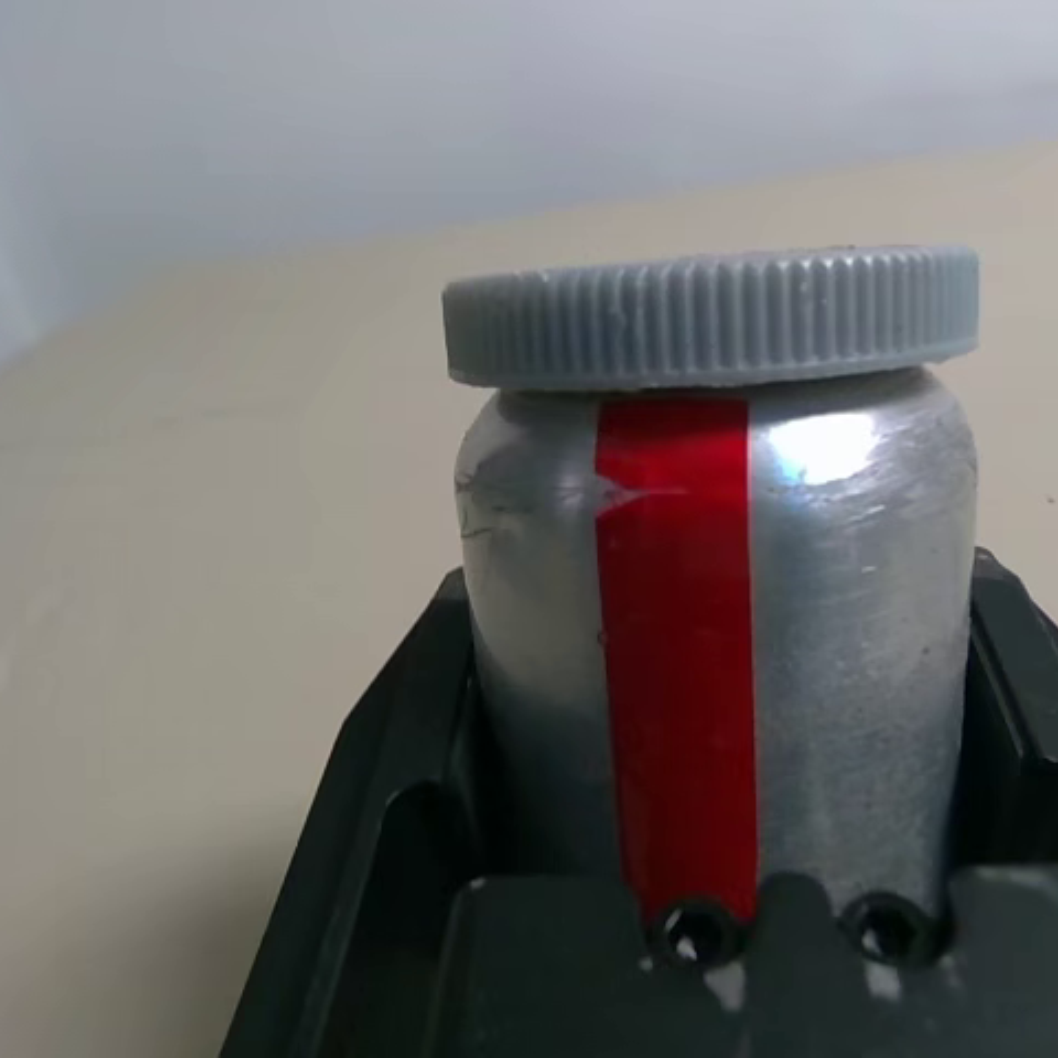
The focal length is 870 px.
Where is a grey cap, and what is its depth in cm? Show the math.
Position in the image: (799, 314)
Edge pixels: (708, 256), (716, 383)
Apparent span = √((716 − 708)² + (383 − 256)²) = 127 px
Real span ≈ 1.0 cm
Depth = focal length × real span ÷ apparent span = 870 × 1.0 ÷ 127 = 6.9 cm
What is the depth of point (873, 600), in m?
0.077
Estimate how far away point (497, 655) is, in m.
0.086
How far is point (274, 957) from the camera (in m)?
0.066
